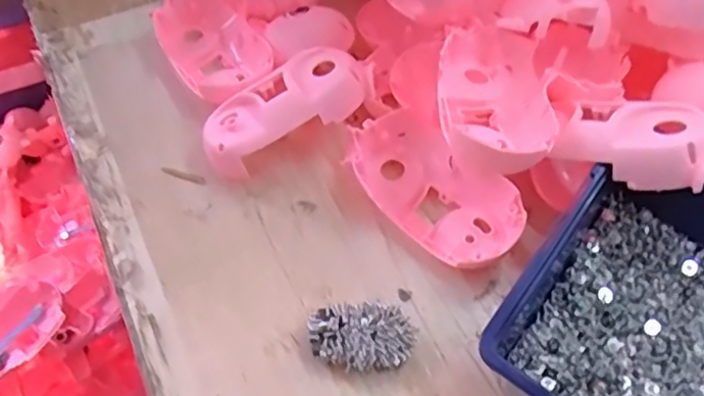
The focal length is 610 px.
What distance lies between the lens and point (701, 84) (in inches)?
13.74

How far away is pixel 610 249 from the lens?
350 mm

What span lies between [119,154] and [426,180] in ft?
0.691

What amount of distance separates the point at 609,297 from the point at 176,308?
24.7cm

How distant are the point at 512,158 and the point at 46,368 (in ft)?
1.961

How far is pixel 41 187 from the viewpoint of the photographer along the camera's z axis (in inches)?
39.12

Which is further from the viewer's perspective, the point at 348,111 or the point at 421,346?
the point at 348,111

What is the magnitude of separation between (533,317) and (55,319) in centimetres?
53.3

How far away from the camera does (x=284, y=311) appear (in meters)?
0.354

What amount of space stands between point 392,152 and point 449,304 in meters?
0.105

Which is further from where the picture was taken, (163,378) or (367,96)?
(367,96)

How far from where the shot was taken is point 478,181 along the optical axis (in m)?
0.381

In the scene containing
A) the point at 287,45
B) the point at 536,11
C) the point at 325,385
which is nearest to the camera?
the point at 325,385

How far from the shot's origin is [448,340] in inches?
13.70

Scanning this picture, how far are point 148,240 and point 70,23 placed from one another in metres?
0.209

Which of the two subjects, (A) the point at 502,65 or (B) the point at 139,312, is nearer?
(B) the point at 139,312

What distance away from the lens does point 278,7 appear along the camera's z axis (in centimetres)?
45.5

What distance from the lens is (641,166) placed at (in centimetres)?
31.4

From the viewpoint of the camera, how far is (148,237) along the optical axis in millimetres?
381

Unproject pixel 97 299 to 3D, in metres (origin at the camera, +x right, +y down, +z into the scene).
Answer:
(-0.300, 0.120, 0.717)

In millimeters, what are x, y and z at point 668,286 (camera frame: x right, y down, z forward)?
(177, 49, 341)

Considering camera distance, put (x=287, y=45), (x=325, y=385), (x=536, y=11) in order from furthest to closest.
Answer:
(x=287, y=45) > (x=536, y=11) > (x=325, y=385)

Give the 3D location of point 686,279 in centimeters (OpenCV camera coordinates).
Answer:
(18.8, 4.6, 34.2)
